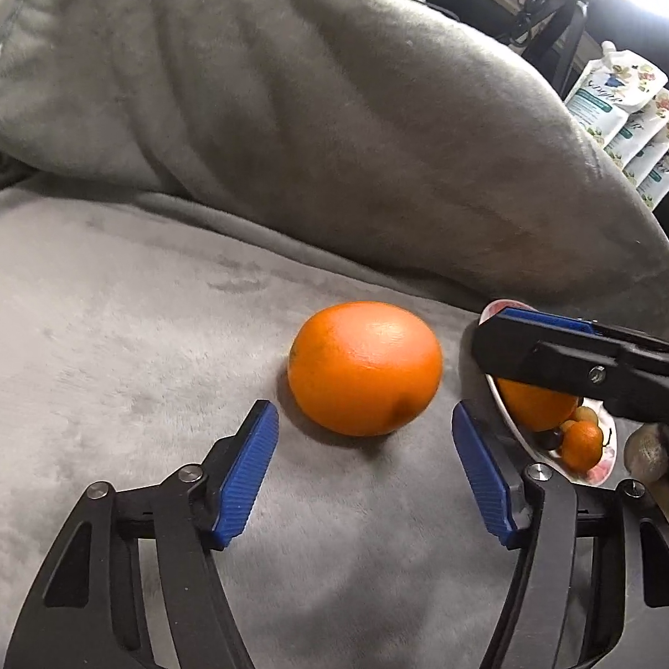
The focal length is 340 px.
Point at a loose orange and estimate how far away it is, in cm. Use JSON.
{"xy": [364, 369], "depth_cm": 13.3}
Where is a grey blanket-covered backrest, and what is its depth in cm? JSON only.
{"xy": [319, 132], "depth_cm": 17.4}
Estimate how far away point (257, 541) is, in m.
0.111
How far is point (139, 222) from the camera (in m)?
0.183
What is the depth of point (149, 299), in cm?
15.6
